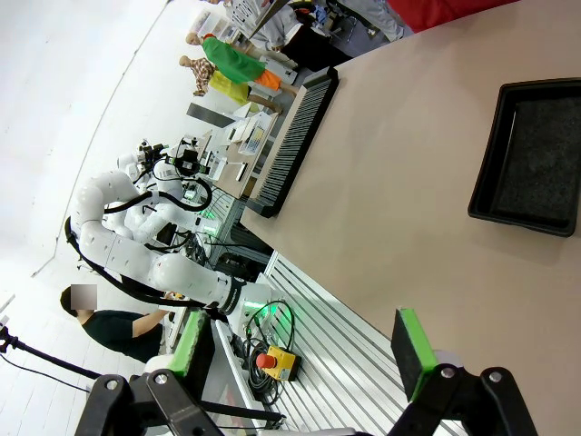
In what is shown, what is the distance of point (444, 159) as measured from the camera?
44.2 centimetres

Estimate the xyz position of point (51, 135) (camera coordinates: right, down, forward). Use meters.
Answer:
(-3.969, -1.471, 4.219)

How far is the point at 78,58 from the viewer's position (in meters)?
4.065

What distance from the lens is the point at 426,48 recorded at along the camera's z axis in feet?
1.857

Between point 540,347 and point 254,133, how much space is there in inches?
82.68

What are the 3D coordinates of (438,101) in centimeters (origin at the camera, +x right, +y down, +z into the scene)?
(25.0, -21.1, 49.2)

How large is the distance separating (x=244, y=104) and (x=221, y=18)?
56.93 inches

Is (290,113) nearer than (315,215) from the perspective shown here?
No

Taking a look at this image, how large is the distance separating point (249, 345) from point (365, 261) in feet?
2.035

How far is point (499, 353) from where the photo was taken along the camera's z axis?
26.9 centimetres

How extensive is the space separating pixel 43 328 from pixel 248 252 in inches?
111.12

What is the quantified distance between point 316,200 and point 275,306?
42.9 cm

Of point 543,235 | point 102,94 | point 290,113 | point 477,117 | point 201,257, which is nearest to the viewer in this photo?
point 543,235

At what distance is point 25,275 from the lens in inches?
139.91

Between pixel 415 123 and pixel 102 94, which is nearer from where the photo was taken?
pixel 415 123

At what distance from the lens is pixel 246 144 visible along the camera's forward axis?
2.199m

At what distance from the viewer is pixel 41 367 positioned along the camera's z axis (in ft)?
7.492

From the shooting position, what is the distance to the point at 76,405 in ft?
7.137

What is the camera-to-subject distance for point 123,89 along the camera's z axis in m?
4.562

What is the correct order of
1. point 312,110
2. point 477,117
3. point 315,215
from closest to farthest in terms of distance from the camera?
1. point 477,117
2. point 315,215
3. point 312,110

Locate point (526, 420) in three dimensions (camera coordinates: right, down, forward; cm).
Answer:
(6.8, 5.7, 6.5)

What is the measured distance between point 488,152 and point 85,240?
3.201ft

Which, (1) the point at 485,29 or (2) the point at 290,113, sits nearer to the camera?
(1) the point at 485,29
